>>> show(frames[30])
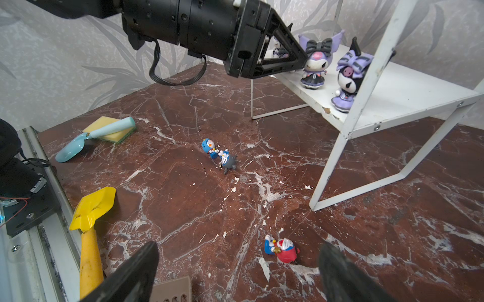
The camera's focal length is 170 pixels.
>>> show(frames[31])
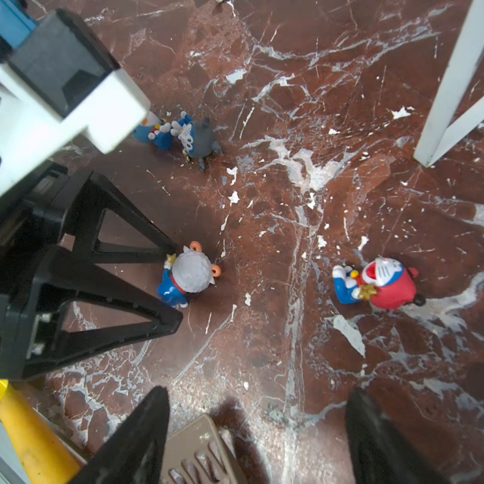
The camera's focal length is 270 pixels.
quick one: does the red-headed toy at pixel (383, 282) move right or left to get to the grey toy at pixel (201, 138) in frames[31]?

Left

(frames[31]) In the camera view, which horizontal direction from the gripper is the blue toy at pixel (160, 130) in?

Left

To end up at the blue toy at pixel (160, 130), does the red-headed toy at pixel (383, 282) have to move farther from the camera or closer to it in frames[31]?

Farther

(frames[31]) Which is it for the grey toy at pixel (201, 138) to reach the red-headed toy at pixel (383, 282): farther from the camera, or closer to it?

Closer

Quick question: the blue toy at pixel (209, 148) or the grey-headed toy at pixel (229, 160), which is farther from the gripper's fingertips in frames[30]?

The blue toy

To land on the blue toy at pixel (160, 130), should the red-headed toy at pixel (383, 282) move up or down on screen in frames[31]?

Up

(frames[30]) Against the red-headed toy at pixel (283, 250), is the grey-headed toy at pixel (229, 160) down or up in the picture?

Up

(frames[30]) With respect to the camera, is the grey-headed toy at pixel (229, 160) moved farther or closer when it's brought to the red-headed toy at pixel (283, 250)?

Closer

